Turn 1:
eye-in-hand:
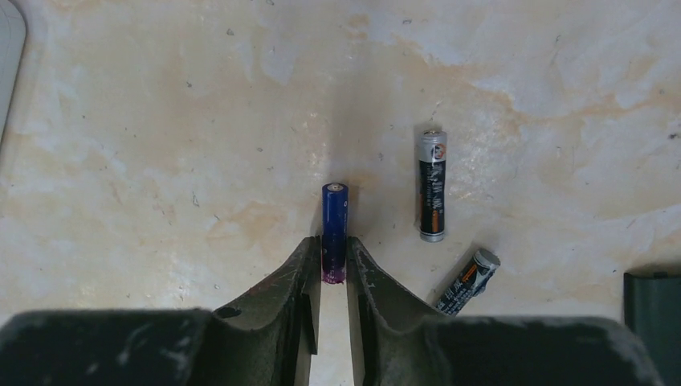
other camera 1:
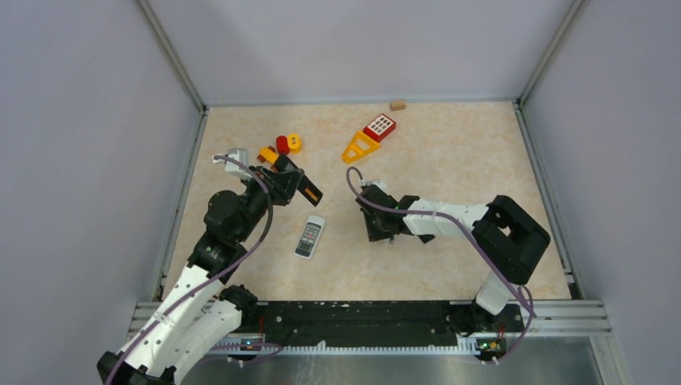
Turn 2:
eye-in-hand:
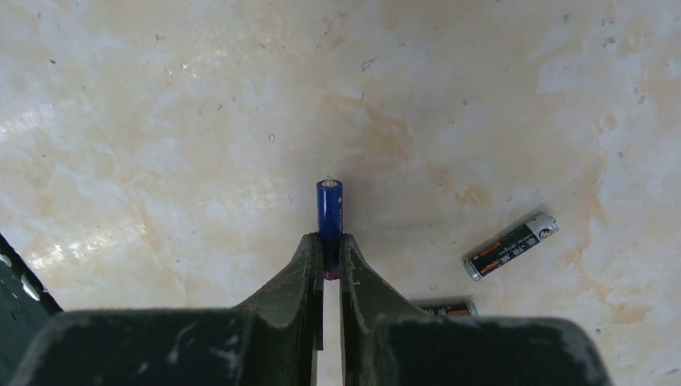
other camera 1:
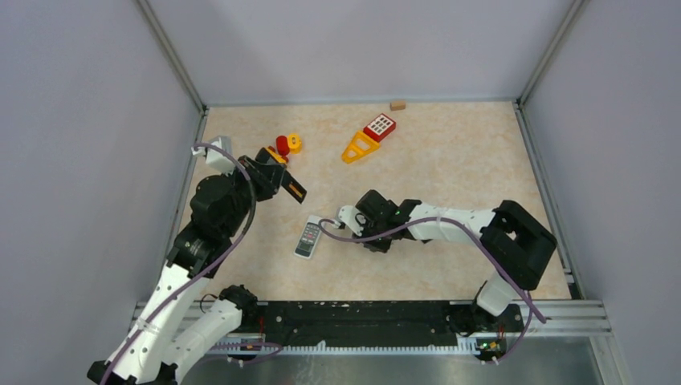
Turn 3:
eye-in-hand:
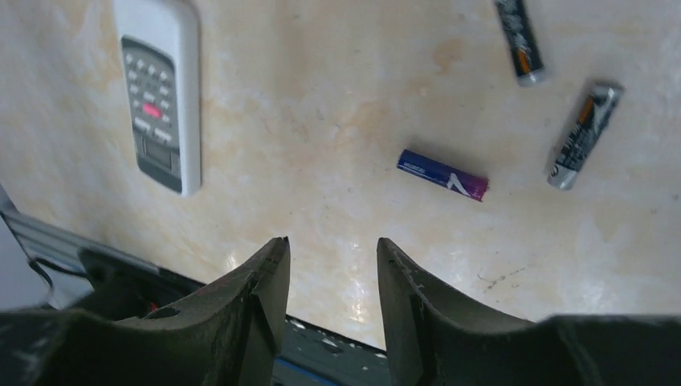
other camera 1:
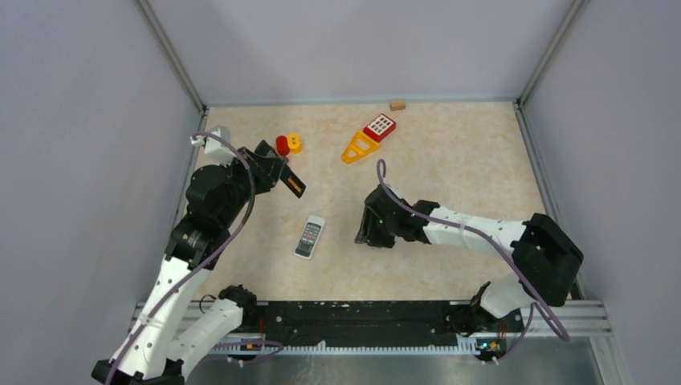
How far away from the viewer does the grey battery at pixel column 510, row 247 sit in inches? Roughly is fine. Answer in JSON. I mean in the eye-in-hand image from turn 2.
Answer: {"result_in": 6}
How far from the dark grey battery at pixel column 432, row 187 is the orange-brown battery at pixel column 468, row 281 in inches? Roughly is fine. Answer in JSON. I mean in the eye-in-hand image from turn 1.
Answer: {"result_in": 2}
